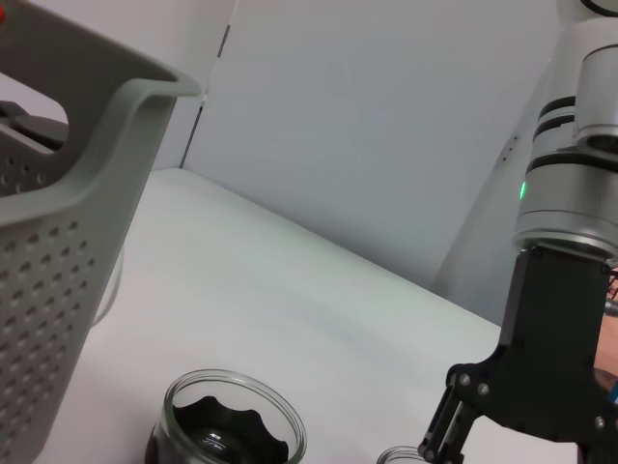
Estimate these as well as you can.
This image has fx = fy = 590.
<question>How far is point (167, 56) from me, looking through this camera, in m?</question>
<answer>0.671m</answer>
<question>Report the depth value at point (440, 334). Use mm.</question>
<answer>632mm</answer>
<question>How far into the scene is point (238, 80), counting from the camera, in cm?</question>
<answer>78.1cm</answer>
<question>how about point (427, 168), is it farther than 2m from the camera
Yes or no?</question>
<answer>no</answer>
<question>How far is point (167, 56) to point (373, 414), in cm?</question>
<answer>45.8cm</answer>
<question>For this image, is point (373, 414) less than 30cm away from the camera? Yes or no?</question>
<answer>no</answer>
